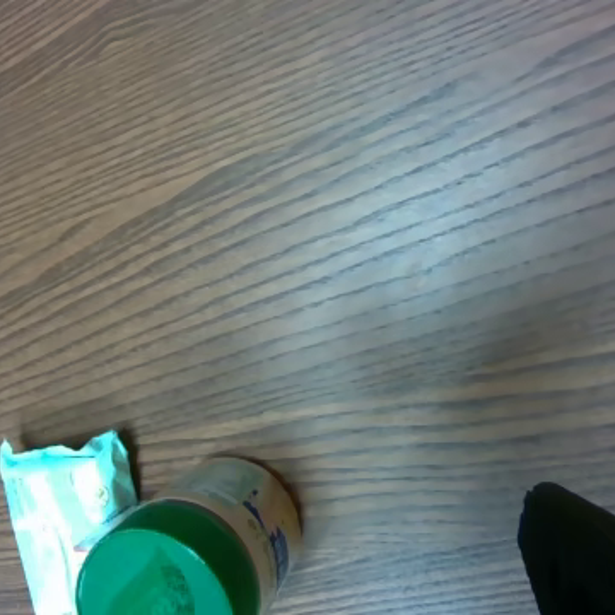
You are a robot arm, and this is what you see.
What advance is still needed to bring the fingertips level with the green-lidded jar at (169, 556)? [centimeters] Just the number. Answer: 6.6
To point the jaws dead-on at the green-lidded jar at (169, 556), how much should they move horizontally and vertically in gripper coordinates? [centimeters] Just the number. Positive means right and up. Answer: (-3.1, -8.7)
